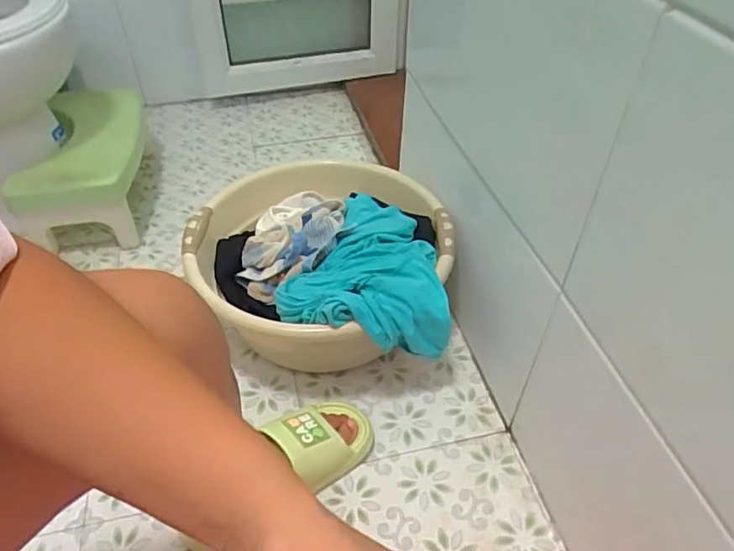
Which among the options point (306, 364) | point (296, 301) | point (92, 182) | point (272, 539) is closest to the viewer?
point (272, 539)

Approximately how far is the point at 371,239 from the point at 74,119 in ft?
2.90

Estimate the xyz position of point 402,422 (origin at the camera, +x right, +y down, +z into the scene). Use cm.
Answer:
(5.4, 22.3, 82.9)

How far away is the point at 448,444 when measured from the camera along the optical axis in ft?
2.63

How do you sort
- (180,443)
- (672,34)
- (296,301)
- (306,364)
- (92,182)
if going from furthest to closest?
(92,182)
(306,364)
(296,301)
(672,34)
(180,443)

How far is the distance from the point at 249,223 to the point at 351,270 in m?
0.32

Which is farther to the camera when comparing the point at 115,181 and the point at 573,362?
the point at 115,181

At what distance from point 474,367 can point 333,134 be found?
84.4 centimetres

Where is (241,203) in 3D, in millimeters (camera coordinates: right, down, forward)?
(-232, -133, 1006)

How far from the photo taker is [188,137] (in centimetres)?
155.0

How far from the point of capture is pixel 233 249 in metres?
0.96

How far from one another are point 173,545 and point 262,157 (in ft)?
3.26

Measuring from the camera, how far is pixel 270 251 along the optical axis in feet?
2.95

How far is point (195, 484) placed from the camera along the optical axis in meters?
0.24

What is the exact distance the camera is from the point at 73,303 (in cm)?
27.7

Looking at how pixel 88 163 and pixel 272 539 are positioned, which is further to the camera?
pixel 88 163

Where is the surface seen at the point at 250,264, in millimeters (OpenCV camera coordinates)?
(-197, -19, 923)

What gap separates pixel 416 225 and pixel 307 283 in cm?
21.5

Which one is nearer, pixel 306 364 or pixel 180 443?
pixel 180 443

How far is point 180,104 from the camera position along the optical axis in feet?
5.45

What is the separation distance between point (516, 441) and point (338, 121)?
1044 millimetres

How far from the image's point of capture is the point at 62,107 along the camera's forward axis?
129.8 centimetres

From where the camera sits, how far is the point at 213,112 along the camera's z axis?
5.380 ft
